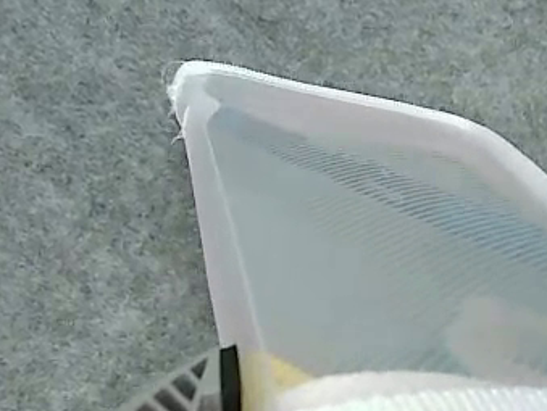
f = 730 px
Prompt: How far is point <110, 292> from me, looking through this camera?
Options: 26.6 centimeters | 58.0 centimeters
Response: 26.6 centimeters

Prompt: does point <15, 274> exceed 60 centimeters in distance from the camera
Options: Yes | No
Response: No

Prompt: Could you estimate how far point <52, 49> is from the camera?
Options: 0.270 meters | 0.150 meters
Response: 0.270 meters

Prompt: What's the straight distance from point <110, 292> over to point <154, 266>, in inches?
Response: 0.7 inches

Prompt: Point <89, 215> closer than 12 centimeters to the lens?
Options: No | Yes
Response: No

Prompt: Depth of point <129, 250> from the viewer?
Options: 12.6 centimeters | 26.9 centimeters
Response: 26.9 centimeters

